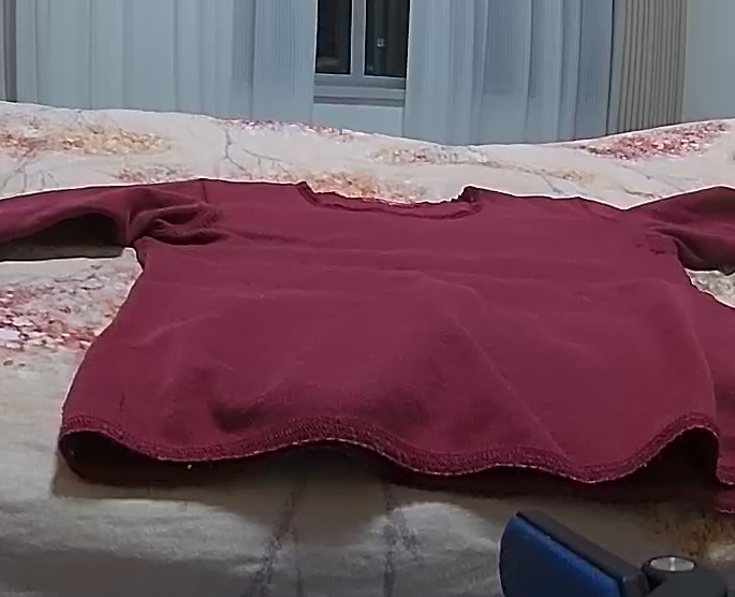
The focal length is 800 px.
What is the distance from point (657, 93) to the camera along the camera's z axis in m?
3.155

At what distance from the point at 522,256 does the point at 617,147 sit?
0.672 m

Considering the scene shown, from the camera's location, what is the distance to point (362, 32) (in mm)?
3590

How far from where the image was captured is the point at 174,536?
263 mm

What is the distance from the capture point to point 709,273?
0.624 metres

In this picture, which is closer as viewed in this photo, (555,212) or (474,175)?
(555,212)

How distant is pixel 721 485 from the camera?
1.007 ft

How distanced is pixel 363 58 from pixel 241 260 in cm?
328.3

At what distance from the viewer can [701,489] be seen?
301 mm

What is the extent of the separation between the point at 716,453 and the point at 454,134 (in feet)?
9.467

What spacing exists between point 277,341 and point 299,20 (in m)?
2.746

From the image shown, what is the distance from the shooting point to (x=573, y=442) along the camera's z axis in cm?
30.2

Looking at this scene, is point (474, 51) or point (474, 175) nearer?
point (474, 175)

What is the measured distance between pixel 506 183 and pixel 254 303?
1.653 ft

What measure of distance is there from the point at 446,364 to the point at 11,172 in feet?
1.773

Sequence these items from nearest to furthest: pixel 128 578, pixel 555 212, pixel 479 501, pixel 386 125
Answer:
pixel 128 578 → pixel 479 501 → pixel 555 212 → pixel 386 125

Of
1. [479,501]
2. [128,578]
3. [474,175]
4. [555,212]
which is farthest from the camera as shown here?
[474,175]

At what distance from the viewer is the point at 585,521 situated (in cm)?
29.1

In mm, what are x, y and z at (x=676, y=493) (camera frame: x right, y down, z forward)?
(127, 76, 299)

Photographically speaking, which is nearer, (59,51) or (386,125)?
(59,51)

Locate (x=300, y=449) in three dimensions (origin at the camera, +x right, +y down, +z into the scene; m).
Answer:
(-0.024, 0.056, 0.291)

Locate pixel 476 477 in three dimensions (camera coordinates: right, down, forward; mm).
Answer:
(43, 67, 297)

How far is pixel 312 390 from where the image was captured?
29.9 cm
